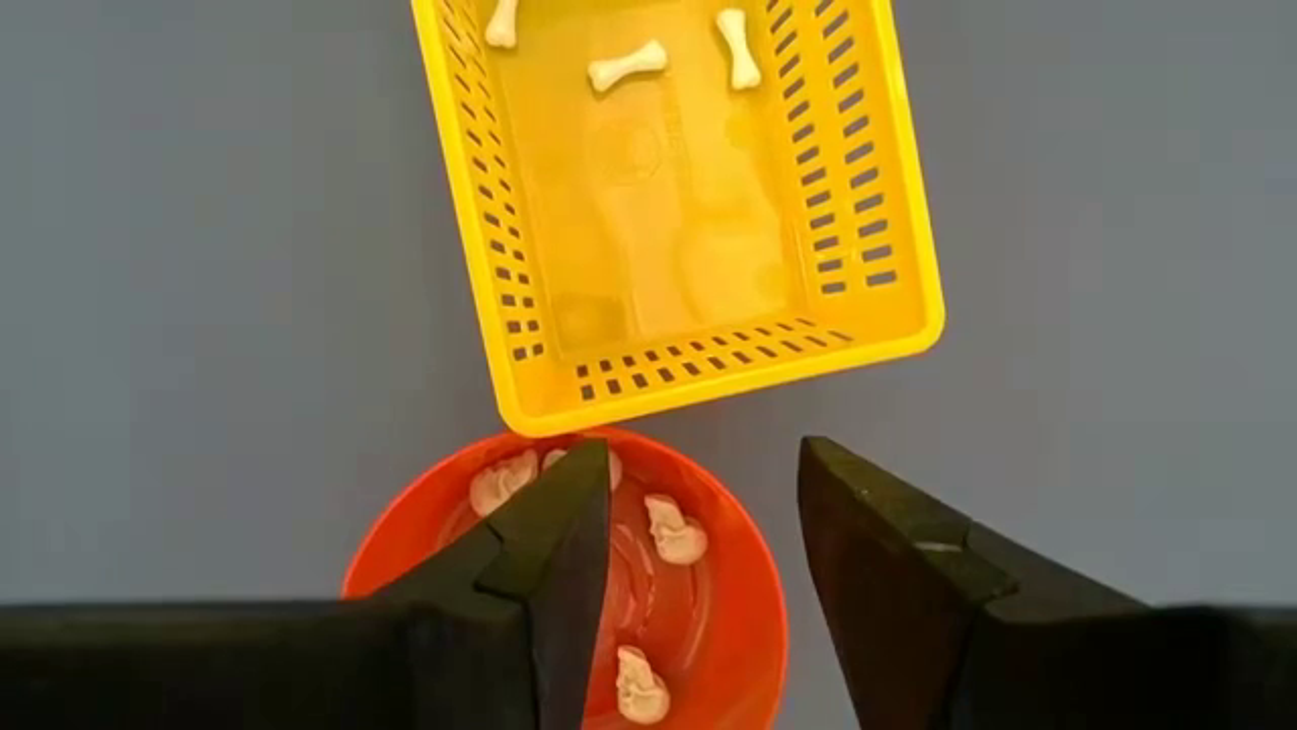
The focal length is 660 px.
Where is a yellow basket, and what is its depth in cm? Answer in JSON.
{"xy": [679, 185], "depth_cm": 21.2}
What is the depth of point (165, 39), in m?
0.200
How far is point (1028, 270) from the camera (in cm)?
22.5
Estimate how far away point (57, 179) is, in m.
0.198
